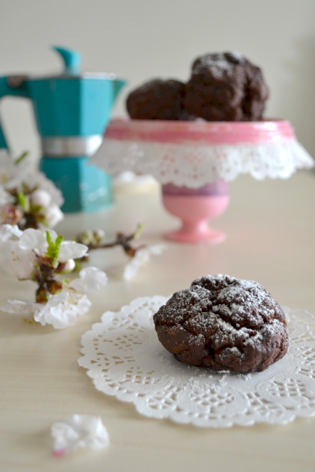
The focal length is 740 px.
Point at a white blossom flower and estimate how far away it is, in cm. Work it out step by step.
Location: (79, 434)
Opposite edges: (53, 438), (106, 430)
Size in pixels = √((106 − 53)² + (438 − 430)²) = 54 px
True size ≈ 2.7 cm
Depth = focal length × true size / size in pixels = 740 × 2.7 / 54 = 37.0 cm
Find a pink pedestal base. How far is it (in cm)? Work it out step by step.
Location: (195, 216)
Opposite edges: (165, 207), (220, 213)
Size in pixels = √((220 − 165)² + (213 − 207)²) = 55 px
True size ≈ 4.8 cm
Depth = focal length × true size / size in pixels = 740 × 4.8 / 55 = 64.6 cm
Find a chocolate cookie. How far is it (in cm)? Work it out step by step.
Location: (224, 325)
Opposite edges: (153, 317), (286, 333)
Size in pixels = √((286 − 153)² + (333 − 317)²) = 134 px
True size ≈ 7.6 cm
Depth = focal length × true size / size in pixels = 740 × 7.6 / 134 = 42.0 cm
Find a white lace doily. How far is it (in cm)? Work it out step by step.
Location: (201, 160)
Opposite edges: (91, 160), (312, 161)
Size in pixels = √((312 − 91)² + (161 − 160)²) = 221 px
True size ≈ 17.4 cm
Depth = focal length × true size / size in pixels = 740 × 17.4 / 221 = 58.3 cm
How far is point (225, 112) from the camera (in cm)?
59.8
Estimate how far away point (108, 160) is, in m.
0.605
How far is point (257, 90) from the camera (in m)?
0.603
